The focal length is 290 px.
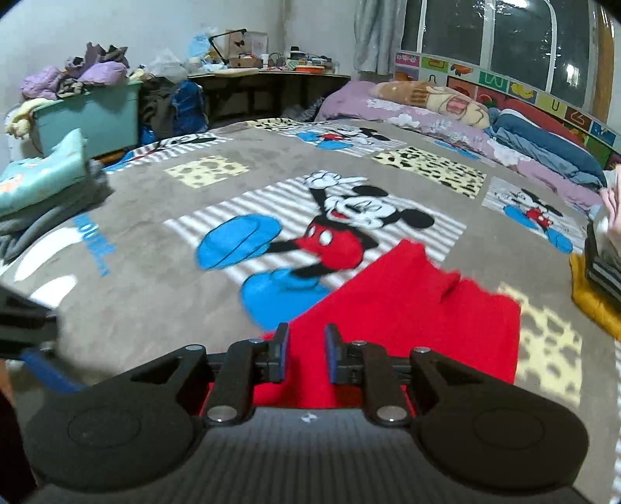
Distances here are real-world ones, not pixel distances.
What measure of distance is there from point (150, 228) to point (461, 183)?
61.7 centimetres

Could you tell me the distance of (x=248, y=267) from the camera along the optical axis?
0.923 ft

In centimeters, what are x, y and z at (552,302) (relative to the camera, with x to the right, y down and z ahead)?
(31.7, 5.3, 27.0)

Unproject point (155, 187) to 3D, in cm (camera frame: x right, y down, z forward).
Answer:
(-25.8, -12.6, 43.3)

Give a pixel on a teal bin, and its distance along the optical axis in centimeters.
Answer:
(89, 116), 76.8 centimeters

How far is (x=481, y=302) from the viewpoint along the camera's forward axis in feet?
0.788

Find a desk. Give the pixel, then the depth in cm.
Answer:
[272, 74], 121.1 cm

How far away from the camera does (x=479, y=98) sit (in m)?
1.139

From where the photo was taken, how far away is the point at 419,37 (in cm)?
117.2

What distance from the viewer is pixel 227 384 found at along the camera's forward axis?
0.068 metres

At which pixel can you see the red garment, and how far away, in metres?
(408,310), 0.231 metres

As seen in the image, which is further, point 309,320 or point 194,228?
point 194,228

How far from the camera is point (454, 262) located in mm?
320

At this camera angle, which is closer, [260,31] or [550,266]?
[550,266]

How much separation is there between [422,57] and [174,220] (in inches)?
63.45

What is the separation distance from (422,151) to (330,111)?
2.259 ft

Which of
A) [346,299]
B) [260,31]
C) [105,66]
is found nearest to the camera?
[346,299]

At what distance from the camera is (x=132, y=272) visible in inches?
10.26

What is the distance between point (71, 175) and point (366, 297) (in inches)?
16.94

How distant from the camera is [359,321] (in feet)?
0.701
